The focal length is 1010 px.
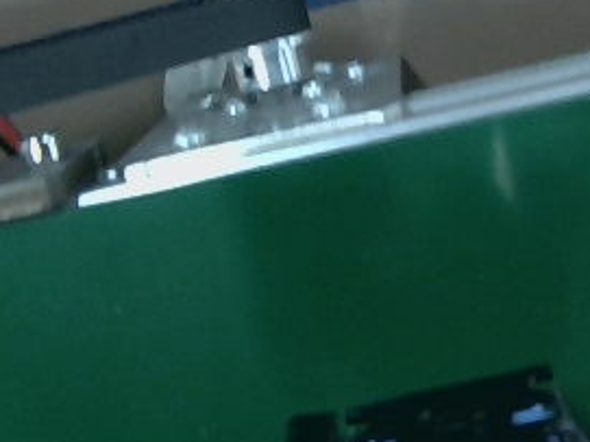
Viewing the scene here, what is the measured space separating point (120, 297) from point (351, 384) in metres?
0.041

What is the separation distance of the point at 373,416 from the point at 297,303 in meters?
0.025

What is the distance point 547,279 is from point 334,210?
1.48 inches

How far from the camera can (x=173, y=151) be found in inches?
6.76

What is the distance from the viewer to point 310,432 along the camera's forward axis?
0.489 feet

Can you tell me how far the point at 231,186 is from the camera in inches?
6.53

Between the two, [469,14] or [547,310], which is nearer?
[547,310]

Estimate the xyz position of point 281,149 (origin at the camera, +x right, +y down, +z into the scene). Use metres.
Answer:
(-0.002, -0.012, 0.165)

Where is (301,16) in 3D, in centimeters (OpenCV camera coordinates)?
(0.1, -3.9, 18.8)

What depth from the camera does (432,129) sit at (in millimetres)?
161

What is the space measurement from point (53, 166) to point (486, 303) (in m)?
0.076

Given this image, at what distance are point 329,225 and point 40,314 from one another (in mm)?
51

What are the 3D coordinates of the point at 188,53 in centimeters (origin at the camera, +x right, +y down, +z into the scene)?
(-1.9, -3.1, 18.5)

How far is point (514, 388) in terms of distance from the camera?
0.159 m

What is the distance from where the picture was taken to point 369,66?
21.2cm

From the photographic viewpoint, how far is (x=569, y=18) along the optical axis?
223 millimetres

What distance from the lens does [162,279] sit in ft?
0.564

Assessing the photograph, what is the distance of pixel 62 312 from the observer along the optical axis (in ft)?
0.573

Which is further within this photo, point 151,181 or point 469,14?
point 469,14

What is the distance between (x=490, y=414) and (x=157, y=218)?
62 mm
